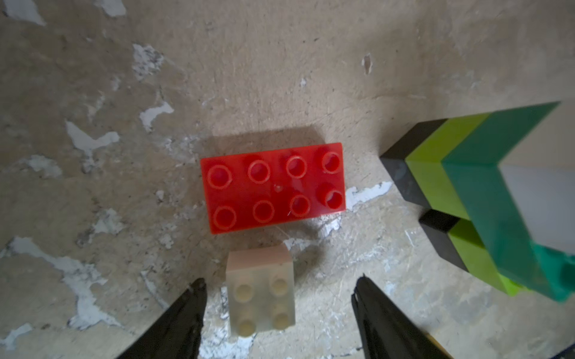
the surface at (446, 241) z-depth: 0.11 m.
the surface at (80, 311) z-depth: 0.10 m.
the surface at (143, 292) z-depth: 0.10 m.
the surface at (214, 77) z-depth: 0.10 m.
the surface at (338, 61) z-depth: 0.11 m.
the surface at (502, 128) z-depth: 0.07 m.
